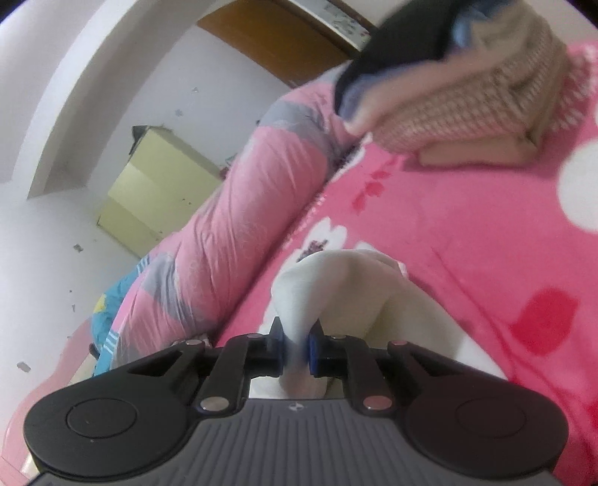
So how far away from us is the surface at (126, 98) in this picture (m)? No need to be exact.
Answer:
2.1 metres
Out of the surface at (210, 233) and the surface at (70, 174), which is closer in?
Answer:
the surface at (210, 233)
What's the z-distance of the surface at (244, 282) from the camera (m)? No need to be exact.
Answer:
0.7 metres
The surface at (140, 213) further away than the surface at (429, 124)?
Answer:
yes
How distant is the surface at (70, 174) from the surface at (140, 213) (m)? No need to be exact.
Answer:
1.3 metres
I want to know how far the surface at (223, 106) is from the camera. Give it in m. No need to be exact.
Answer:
2.2 metres
